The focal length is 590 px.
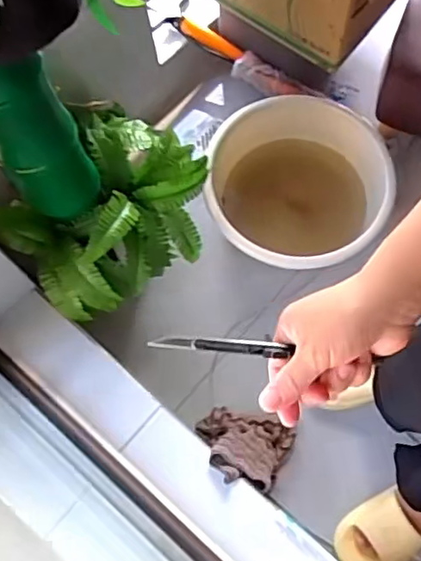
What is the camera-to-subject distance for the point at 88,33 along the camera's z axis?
113.7cm

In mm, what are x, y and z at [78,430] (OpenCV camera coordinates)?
(-207, 238, 991)

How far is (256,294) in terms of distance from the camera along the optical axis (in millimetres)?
1184

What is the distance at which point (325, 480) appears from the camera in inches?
42.52

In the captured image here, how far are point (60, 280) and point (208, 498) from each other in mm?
428

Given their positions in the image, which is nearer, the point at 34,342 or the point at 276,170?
the point at 34,342

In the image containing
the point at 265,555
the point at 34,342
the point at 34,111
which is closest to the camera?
the point at 34,111

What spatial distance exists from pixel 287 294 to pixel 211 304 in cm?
15.4

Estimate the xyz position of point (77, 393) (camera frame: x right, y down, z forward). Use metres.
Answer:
(-0.215, 0.184, 1.016)

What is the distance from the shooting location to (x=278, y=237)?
1335mm

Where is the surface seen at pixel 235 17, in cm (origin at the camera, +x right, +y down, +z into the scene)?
(5.4, -55.2, 119.5)

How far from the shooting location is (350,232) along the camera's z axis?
1.33 meters

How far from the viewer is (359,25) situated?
1.01 m

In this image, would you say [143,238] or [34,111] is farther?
[143,238]

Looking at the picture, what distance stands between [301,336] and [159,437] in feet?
2.14

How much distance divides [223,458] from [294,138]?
66.1 cm

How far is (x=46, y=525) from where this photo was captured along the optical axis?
0.98m

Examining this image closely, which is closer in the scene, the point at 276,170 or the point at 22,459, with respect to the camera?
the point at 22,459

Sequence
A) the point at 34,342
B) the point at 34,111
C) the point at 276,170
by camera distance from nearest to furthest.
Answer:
the point at 34,111 < the point at 34,342 < the point at 276,170

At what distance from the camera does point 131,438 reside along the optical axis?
38.80 inches

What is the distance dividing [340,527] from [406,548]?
4.53 inches

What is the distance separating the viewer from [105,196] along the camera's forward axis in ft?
3.52

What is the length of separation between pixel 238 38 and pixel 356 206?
0.46 metres
